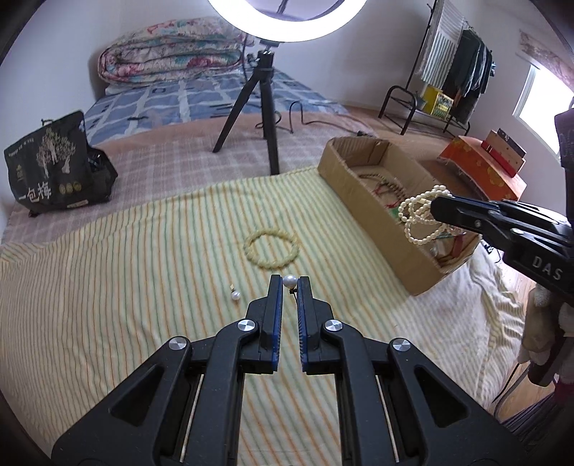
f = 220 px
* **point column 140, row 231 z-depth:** 23.2 cm
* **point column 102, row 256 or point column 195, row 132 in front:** point column 102, row 256
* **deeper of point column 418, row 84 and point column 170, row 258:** point column 418, row 84
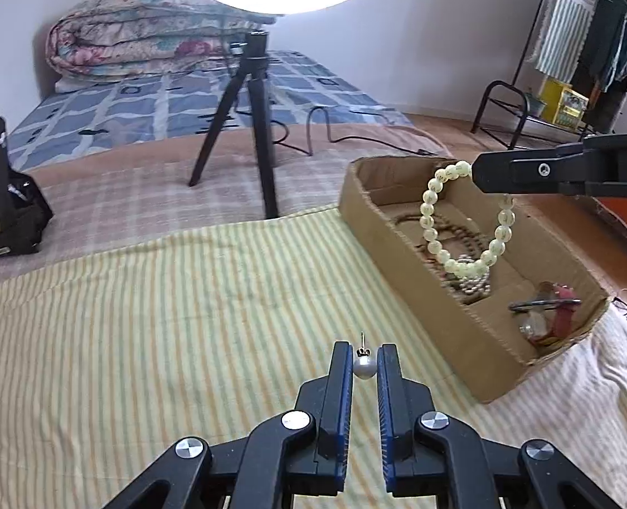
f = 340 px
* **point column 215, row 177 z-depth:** 42.0 cm
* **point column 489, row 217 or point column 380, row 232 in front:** point column 380, row 232
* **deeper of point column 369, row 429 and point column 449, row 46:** point column 449, row 46
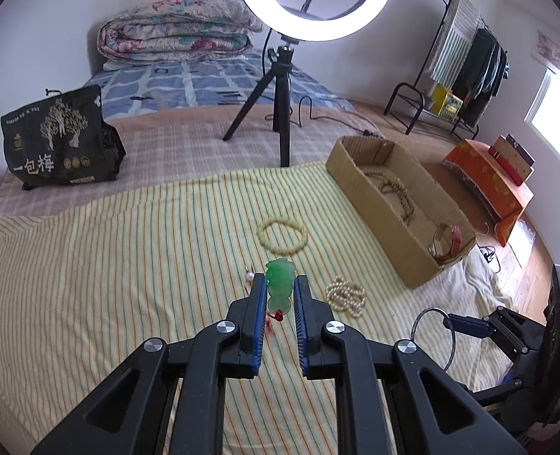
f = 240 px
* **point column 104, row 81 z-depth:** 57.7 cm
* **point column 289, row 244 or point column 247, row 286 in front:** point column 247, row 286
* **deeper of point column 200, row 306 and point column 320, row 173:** point column 320, row 173
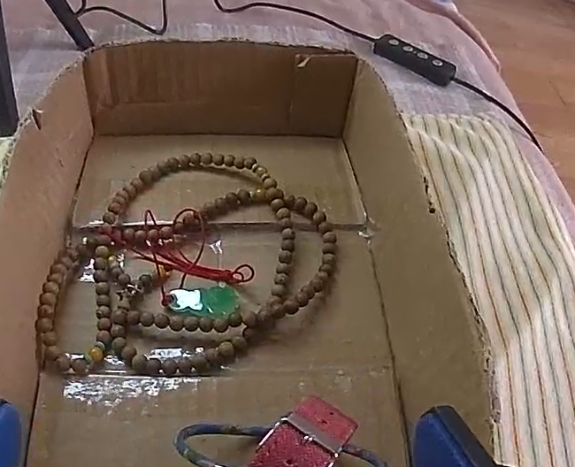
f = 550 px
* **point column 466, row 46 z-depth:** 47.7 cm
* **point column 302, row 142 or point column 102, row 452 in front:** point column 102, row 452
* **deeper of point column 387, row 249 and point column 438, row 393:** point column 387, row 249
